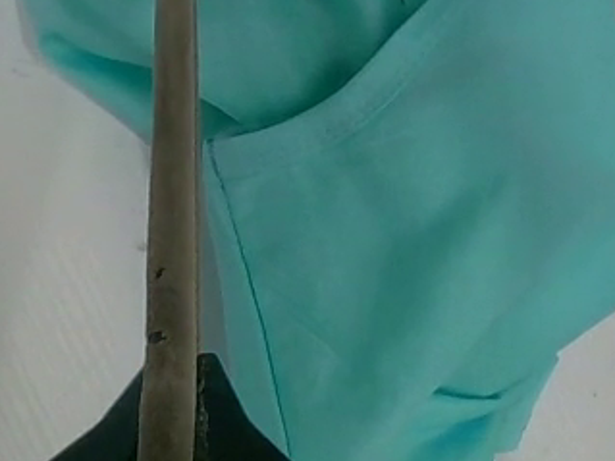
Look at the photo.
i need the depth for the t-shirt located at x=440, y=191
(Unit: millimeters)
Its depth is about 271 mm.
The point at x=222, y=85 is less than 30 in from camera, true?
Yes
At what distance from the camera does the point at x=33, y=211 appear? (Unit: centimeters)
The depth is 28.8 cm.
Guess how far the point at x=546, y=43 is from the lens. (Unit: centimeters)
27.9 cm or so.
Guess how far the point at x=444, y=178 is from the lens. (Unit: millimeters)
The camera is 272 mm from the point at x=444, y=178.
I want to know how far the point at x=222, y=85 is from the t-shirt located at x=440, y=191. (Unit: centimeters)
About 8.4 cm, straight-line.
